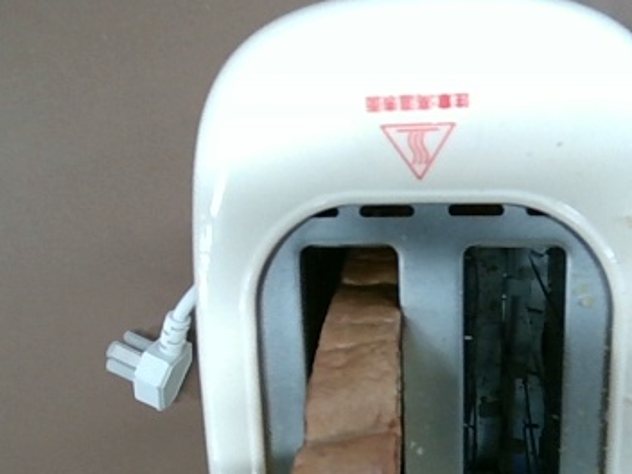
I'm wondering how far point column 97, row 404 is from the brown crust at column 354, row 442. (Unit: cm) Roughly 28.5 cm.
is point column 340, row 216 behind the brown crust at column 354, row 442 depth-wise Yes.
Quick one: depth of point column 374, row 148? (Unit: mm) Roughly 166 mm.
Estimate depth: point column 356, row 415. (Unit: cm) Roughly 13.9 cm.
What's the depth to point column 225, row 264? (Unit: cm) Roughly 18.1 cm.
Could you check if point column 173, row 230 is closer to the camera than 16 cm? No.
